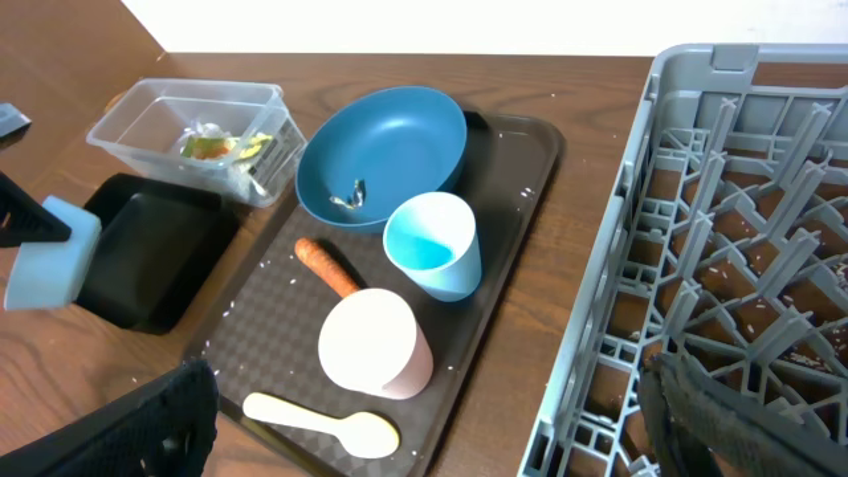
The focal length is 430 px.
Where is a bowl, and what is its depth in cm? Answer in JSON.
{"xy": [390, 143], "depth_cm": 53.4}
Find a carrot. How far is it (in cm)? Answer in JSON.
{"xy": [313, 256], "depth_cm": 45.3}
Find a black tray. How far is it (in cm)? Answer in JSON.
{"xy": [255, 339], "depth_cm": 44.9}
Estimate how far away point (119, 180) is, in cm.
63.7
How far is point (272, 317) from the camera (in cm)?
45.8
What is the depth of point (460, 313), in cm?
39.2
